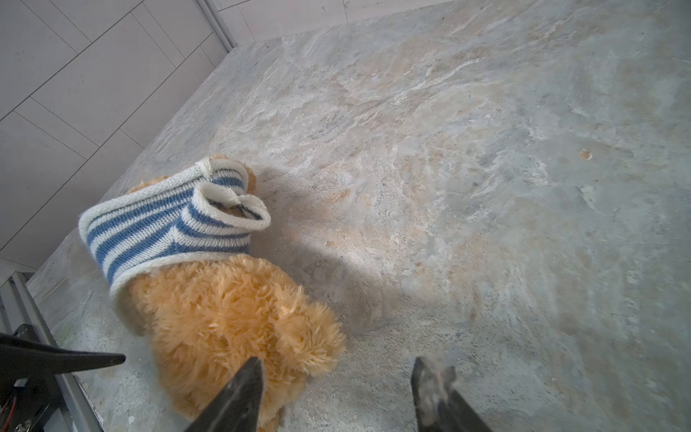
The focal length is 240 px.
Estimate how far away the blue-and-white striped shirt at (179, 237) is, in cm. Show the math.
Physical span: about 12.6 cm
Opposite edges: (105, 275), (258, 199)
Span in pixels = sqrt((258 - 105)^2 + (275 - 199)^2) = 171 px
Depth = focal length * physical span / span in pixels = 240 * 12.6 / 171 = 17.7 cm
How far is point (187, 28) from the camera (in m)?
0.649
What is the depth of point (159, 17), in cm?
60.1
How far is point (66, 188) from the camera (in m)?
0.537
